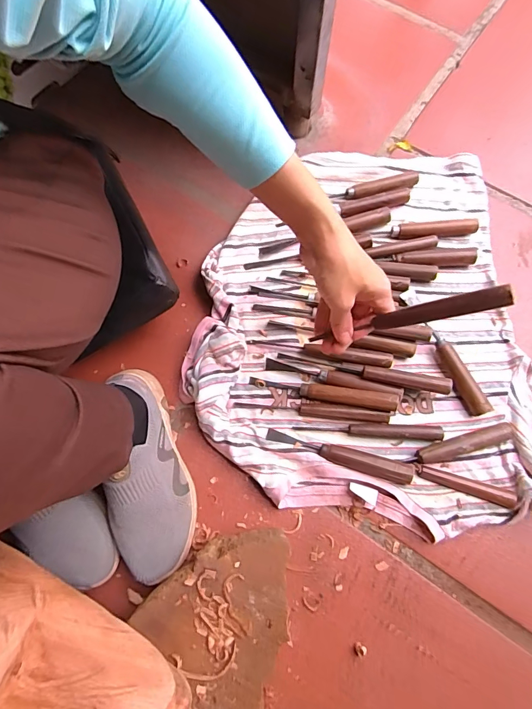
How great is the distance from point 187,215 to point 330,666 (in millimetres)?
592

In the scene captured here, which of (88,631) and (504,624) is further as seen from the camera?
(504,624)

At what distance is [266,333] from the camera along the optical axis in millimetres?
522

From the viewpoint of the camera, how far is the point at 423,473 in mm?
465

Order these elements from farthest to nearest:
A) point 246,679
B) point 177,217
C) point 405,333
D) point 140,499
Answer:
point 177,217 > point 405,333 > point 140,499 > point 246,679

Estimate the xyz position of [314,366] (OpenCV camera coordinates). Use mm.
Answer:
(62, 16, 501)

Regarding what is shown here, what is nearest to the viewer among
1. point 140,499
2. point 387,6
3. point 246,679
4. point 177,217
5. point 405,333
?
point 246,679

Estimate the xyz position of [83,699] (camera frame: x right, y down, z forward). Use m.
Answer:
(-0.112, 0.212, 0.241)

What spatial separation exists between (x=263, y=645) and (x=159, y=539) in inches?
5.63

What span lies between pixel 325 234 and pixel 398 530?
348 mm

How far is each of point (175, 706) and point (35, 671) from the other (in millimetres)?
97

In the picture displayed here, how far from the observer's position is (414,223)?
0.565 m

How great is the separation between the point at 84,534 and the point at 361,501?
0.997ft

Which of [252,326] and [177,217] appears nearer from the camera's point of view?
[252,326]

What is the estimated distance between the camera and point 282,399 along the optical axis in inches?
19.49

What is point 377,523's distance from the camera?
0.457 m

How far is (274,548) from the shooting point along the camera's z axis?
382 mm

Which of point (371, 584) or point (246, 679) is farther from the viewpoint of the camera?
point (371, 584)

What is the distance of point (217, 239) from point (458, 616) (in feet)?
1.797

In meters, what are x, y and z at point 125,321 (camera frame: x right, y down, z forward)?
(-0.159, -0.037, 0.442)

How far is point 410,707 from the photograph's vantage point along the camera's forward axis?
15.76 inches

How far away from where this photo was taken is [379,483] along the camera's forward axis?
455mm

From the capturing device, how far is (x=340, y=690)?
1.327 feet
